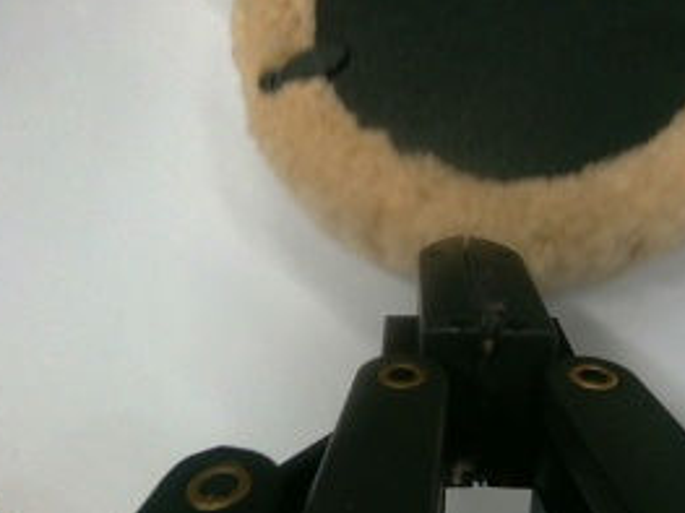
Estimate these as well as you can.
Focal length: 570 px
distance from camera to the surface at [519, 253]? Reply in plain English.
The surface at [519, 253] has a depth from the camera of 10.2 cm.
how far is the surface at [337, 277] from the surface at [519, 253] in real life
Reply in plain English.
The direct distance between the surface at [519, 253] and the surface at [337, 277] works out to 5.1 cm.
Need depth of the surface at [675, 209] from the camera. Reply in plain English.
Looking through the camera, the surface at [675, 209] is about 11.4 cm away.
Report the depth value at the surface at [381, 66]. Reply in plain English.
The surface at [381, 66] appears at a camera distance of 11.7 cm.
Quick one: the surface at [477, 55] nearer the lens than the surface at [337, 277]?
yes
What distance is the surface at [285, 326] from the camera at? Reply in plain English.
The range from the camera to the surface at [285, 326] is 13.7 cm.
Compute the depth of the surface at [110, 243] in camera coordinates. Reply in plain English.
From the lens, the surface at [110, 243] is about 15.3 cm away.
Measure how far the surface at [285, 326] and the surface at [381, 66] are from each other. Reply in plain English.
The actual distance between the surface at [285, 326] and the surface at [381, 66] is close to 6.3 cm.
